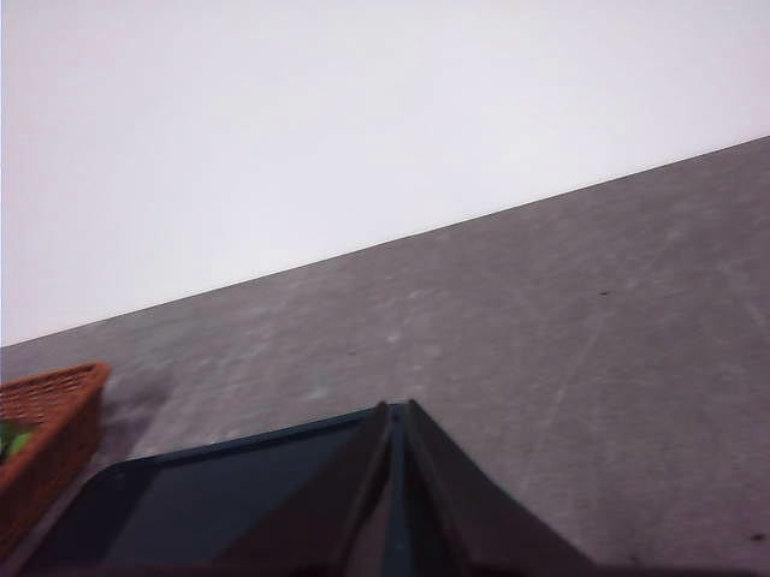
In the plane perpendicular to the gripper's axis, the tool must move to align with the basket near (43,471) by 25.9cm to the left and 20.0cm down.
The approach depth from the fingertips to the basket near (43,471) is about 22.0cm.
